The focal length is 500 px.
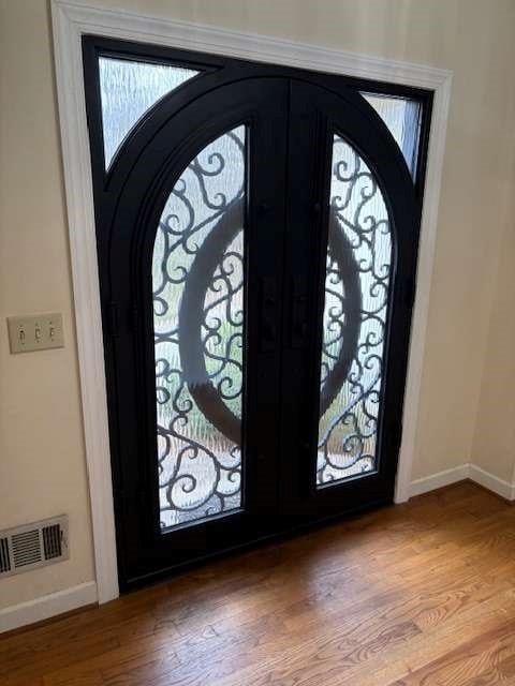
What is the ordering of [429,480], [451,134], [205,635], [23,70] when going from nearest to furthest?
1. [23,70]
2. [205,635]
3. [451,134]
4. [429,480]

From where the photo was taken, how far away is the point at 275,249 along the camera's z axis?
78.0 inches

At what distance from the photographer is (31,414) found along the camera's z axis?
1.69 metres

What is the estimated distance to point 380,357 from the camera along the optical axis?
7.85ft

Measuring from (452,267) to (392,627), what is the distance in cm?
162

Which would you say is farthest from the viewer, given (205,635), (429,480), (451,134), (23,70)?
(429,480)

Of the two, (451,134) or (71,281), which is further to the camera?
(451,134)

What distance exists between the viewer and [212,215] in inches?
72.5

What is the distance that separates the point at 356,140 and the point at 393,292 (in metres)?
0.69

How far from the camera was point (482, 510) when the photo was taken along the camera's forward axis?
2588 millimetres

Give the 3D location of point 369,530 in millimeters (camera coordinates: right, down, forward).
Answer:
(545, 911, 2420)

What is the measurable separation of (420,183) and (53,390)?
5.78 feet

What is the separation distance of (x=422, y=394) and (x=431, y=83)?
1.45m

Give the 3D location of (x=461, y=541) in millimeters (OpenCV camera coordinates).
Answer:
(961, 936, 2340)

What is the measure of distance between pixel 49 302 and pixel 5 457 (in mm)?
545

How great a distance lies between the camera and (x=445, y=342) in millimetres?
2553

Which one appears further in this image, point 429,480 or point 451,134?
point 429,480

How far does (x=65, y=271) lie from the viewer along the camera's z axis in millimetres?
1630

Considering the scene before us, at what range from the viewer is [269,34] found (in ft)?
5.74

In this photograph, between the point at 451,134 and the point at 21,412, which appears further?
the point at 451,134

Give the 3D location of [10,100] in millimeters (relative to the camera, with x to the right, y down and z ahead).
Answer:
(-718, -705, 1443)

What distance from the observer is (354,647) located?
1.76m

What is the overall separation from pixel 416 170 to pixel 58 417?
1.81 metres
